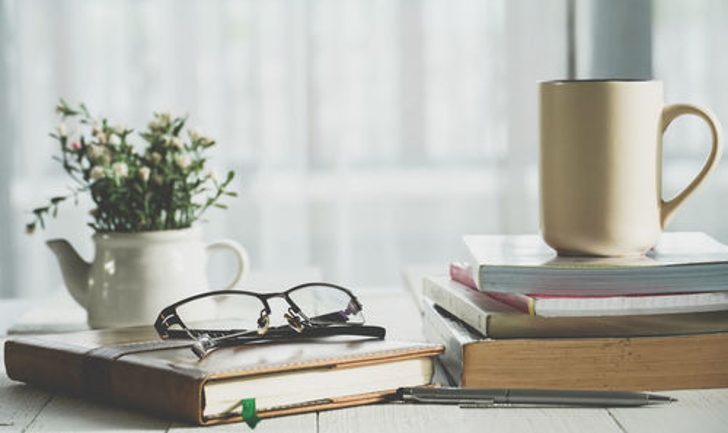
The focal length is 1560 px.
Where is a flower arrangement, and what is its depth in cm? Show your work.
Pixel: (136, 174)
Opposite edges: (54, 158), (236, 194)
Span in pixels = sqrt((236 - 54)**2 + (194 - 158)**2) = 186 px
Real span ~ 11.8 cm
Depth = focal length * real span / span in pixels = 1560 * 11.8 / 186 = 99.0 cm
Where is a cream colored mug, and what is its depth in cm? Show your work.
Pixel: (609, 165)
Opposite edges: (593, 254), (623, 80)
Span in pixels = sqrt((623 - 593)**2 + (254 - 80)**2) = 177 px
Real span ~ 9.7 cm
Depth = focal length * real span / span in pixels = 1560 * 9.7 / 177 = 85.5 cm
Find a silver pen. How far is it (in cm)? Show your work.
Pixel: (527, 398)
Opposite edges: (396, 395), (673, 398)
Span in pixels = sqrt((673 - 396)**2 + (398 - 395)**2) = 277 px
Real span ~ 14.3 cm
Depth = focal length * real span / span in pixels = 1560 * 14.3 / 277 = 80.5 cm
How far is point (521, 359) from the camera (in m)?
0.829
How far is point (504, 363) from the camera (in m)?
0.828
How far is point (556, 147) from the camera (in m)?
0.866
